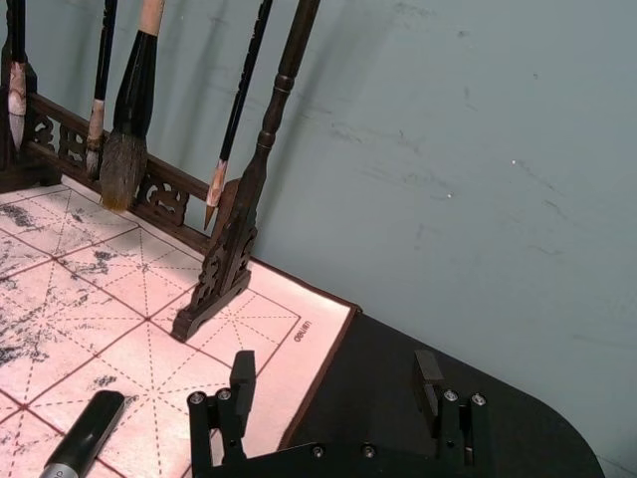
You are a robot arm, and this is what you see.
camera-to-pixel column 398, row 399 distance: 31.9 cm
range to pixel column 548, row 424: 34.8 cm
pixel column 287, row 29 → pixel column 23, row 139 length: 26.3 cm
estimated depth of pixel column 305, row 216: 41.0 cm
